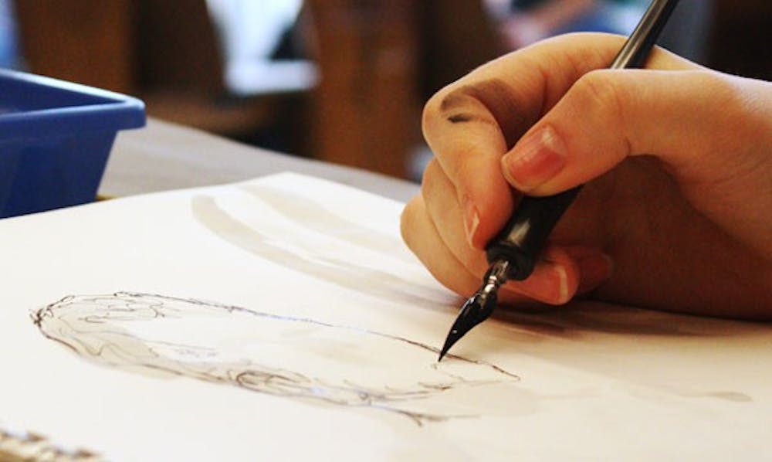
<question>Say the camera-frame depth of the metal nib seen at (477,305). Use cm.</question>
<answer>37.1 cm</answer>
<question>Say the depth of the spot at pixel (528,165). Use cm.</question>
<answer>37.8 cm</answer>
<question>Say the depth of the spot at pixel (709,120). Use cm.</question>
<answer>38.5 cm</answer>
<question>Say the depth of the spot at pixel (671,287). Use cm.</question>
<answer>42.4 cm</answer>
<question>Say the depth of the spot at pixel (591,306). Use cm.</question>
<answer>42.4 cm</answer>
